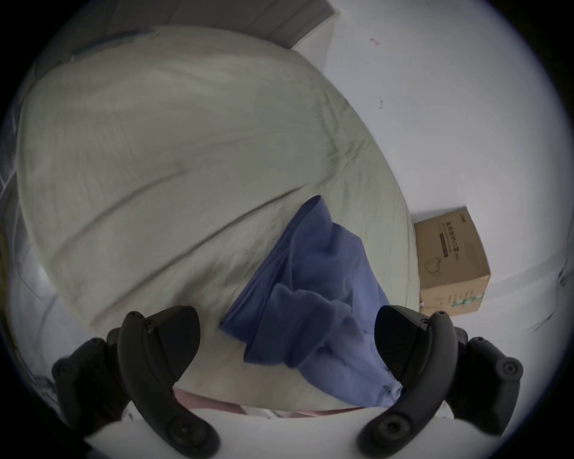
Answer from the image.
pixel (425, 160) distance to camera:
788 millimetres
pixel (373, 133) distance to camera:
837 millimetres
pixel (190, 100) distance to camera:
124 millimetres
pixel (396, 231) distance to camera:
511 millimetres
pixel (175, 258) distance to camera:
88 millimetres
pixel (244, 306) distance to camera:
107 millimetres
